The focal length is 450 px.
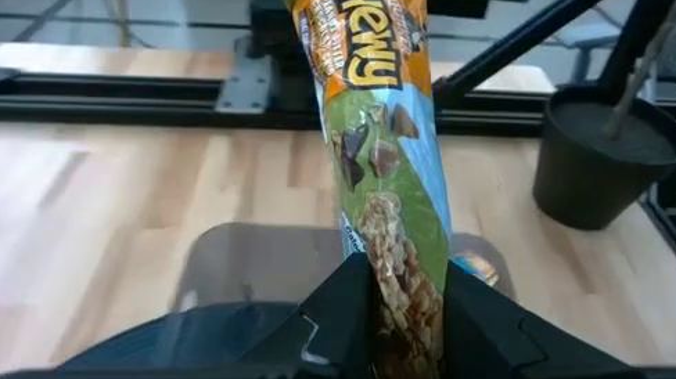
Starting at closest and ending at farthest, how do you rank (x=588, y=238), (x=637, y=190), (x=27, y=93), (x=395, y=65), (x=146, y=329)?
(x=395, y=65), (x=146, y=329), (x=637, y=190), (x=588, y=238), (x=27, y=93)

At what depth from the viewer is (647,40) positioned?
0.430 meters

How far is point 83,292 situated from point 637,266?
46.3 centimetres

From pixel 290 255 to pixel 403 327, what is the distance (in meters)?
0.272

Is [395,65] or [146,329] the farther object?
[146,329]

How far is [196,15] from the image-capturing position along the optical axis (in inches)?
103.23

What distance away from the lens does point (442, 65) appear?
649 millimetres

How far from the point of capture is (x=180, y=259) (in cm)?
37.3

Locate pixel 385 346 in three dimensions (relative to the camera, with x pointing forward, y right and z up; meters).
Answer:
(0.087, 0.009, -0.031)

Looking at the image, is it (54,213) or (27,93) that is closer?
(54,213)

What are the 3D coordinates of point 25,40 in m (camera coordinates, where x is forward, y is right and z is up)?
(2.352, -1.596, 0.761)

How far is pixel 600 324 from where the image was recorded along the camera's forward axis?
0.342 metres

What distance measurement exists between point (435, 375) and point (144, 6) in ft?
9.984

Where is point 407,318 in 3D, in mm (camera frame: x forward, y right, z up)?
(86, 14, -25)

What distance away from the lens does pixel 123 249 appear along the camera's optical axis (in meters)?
0.378

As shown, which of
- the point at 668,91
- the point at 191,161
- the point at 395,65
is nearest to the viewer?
the point at 395,65

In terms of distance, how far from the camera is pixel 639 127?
39.0 cm

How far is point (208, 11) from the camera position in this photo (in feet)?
8.741

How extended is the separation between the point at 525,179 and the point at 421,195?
41.6cm

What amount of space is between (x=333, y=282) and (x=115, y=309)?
30.6 centimetres

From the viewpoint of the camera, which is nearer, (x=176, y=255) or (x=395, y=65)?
(x=395, y=65)

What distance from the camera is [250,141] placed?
1.619 feet

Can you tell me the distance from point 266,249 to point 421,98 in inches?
10.28
